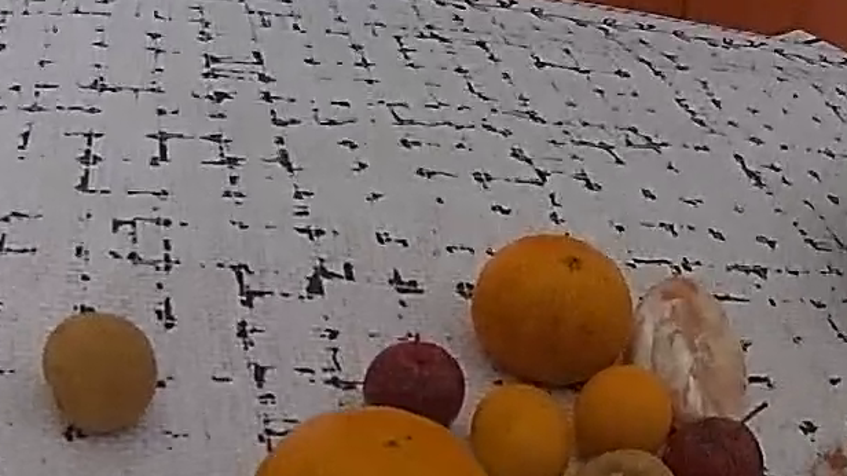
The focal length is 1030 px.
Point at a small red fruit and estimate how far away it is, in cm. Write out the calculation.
Position in the image: (413, 377)
Edge pixels: (369, 364), (463, 391)
Size in pixels = √((463 − 369)² + (391 − 364)²) = 98 px
Actual size ≈ 2.3 cm
Depth = focal length × actual size ÷ size in pixels = 1030 × 2.3 ÷ 98 = 24.2 cm
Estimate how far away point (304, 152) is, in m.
0.345
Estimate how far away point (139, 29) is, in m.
0.420
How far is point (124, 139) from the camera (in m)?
0.333
